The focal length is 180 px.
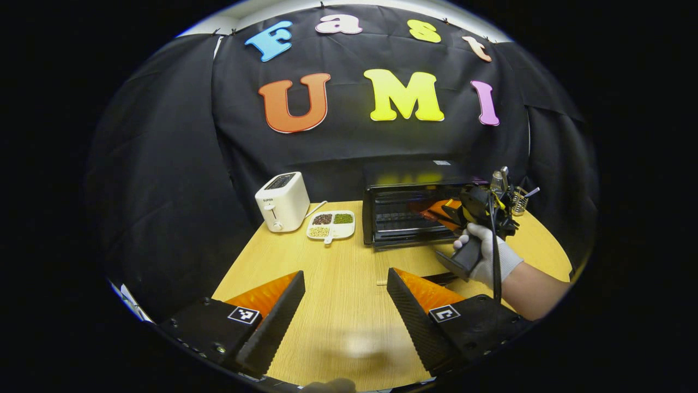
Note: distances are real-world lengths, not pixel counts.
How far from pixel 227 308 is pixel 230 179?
0.76 meters

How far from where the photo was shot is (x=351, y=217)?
576 mm

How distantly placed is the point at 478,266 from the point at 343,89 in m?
0.76

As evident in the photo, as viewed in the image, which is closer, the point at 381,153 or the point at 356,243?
the point at 356,243

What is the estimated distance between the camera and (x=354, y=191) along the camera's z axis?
2.481 ft

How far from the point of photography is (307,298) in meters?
0.32

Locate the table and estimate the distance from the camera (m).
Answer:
(338,305), 0.299 m

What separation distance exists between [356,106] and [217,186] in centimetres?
68.8

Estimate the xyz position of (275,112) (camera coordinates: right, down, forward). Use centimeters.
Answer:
(-29.4, -40.8, 58.1)

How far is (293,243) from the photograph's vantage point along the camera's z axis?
0.49 m

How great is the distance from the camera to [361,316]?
0.27 meters

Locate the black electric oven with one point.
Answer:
[406, 210]

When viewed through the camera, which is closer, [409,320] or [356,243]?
[409,320]

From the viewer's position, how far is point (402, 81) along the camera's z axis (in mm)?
545

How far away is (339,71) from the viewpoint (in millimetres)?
526

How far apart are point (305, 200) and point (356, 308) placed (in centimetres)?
46.1

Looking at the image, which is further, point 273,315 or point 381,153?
point 381,153

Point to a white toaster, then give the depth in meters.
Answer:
(282, 201), 0.484 meters

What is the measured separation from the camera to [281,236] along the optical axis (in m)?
0.52

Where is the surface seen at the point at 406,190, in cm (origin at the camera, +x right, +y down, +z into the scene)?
(12.8, -2.5, 36.3)
